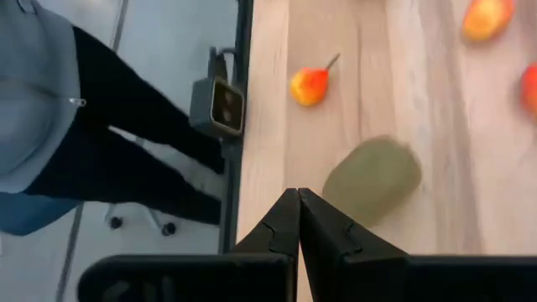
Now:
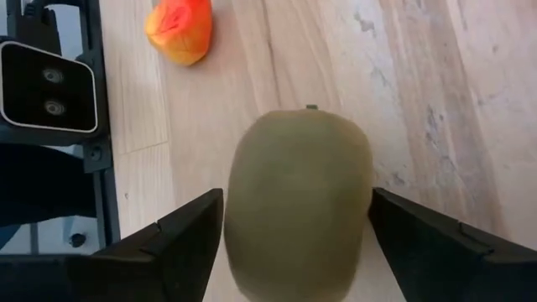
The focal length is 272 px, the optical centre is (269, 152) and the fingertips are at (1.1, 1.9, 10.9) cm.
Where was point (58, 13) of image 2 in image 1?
[226, 59]
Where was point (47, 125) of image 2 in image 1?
[224, 124]
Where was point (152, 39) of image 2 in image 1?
[295, 90]
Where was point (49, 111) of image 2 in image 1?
[224, 117]
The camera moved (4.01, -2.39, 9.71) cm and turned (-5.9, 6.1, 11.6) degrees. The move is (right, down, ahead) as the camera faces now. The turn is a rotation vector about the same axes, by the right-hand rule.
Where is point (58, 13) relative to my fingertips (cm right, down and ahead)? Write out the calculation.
Match in image 1: (226, 59)
Lens distortion: small
Corrected for the turn = (226, 59) rotated by (5.9, -6.1, -11.6) degrees = (171, 38)
Shift in x = 171 - 58 = 113 px
Pixels from centre = 171 - 269 = -98 px
Depth = (focal length * move right - pixels from centre * move ahead) / shift = (272 * 4.01 - (-98) * 9.71) / 113 = (1090.72 - (-951.58)) / 113 = 2042.3 / 113 = 18.1 cm
Right of the camera: about -14.3 cm
Down from the camera: about -9.4 cm
Offset = (right, down, depth) - fingertips = (-14.3, -9.4, 18.1) - (1.1, 1.9, 10.9) = (-15.4, -11.3, 7.2) cm
Between the fingers? no
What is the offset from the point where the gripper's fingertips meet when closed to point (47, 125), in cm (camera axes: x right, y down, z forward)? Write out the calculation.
Match in image 1: (224, 124)
Lens distortion: small
Corrected for the turn = (224, 124) rotated by (5.9, -6.1, -11.6) degrees = (185, 107)
Shift in x = 185 - 47 = 138 px
Pixels from centre = 185 - 269 = -84 px
Depth = (focal length * move right - pixels from centre * move ahead) / shift = (272 * 4.01 - (-84) * 9.71) / 138 = (1090.72 - (-815.64)) / 138 = 1906.36 / 138 = 13.8 cm
Right of the camera: about -11.5 cm
Down from the camera: about -1.4 cm
Offset = (right, down, depth) - fingertips = (-11.5, -1.4, 13.8) - (1.1, 1.9, 10.9) = (-12.6, -3.3, 2.9) cm
Between the fingers? no
